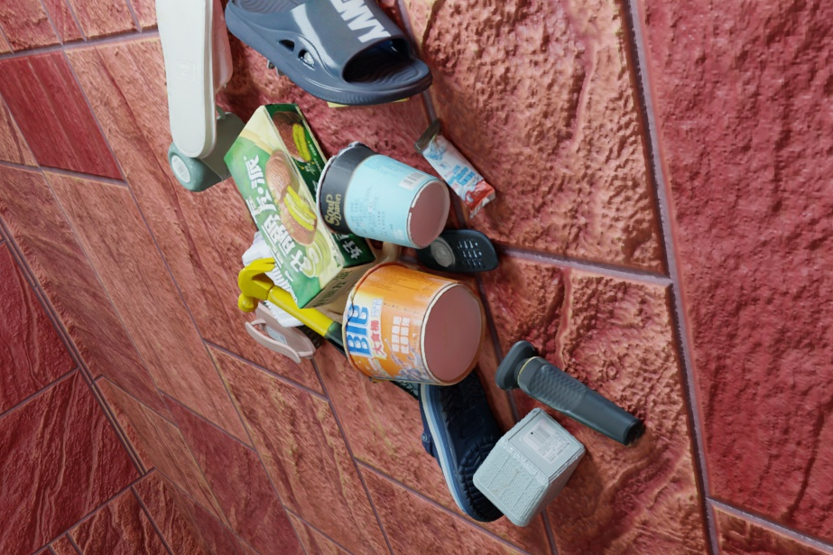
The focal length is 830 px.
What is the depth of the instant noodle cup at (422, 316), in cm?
98.2
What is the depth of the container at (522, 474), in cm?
100.7
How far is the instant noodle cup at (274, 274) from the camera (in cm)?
129.9
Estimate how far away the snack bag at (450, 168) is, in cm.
86.2
